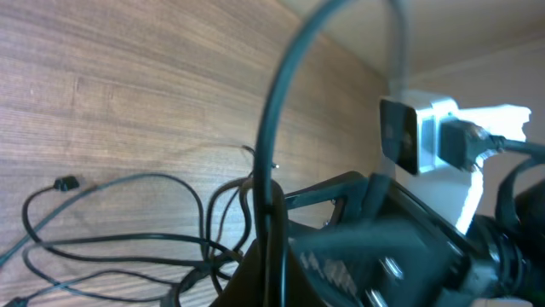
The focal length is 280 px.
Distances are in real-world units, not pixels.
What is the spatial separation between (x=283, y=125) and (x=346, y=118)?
10.23 inches

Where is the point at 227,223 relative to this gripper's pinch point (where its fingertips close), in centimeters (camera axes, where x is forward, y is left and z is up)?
(34.9, 7.2, -7.8)

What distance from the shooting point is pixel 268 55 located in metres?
0.555

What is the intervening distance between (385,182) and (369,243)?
0.058 metres

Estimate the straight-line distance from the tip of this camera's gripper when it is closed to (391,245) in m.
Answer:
0.074

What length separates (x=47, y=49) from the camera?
0.981 feet

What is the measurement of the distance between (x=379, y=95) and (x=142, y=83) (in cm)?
78.0

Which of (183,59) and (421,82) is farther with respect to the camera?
(421,82)

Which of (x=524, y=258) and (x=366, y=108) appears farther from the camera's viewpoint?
(x=366, y=108)

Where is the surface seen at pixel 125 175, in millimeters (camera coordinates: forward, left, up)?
(343, 184, -26)

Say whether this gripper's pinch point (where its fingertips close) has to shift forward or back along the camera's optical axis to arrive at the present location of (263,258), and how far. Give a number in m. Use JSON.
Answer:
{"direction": "back", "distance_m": 0.020}

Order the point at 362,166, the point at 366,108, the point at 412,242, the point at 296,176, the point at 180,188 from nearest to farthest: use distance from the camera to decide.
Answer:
the point at 412,242
the point at 180,188
the point at 296,176
the point at 362,166
the point at 366,108

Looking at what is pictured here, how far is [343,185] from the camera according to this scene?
188 millimetres

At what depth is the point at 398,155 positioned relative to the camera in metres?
0.172

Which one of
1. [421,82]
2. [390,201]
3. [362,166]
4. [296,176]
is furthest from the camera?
[421,82]

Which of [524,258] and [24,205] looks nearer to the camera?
[524,258]

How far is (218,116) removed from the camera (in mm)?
453

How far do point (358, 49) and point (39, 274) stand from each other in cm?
82.8

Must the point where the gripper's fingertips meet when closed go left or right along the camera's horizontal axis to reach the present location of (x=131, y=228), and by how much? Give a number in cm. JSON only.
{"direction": "left", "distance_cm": 17.5}

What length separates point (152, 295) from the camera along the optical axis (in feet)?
1.149

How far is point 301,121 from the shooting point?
610 mm

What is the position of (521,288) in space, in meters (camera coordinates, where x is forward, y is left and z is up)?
(0.172, -0.156, -0.084)

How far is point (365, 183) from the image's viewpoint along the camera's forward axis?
191mm

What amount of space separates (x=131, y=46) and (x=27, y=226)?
0.788 feet

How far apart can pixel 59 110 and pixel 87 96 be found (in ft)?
0.108

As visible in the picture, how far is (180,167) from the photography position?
397mm

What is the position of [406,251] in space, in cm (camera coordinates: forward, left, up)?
(13.7, -6.7, -4.9)
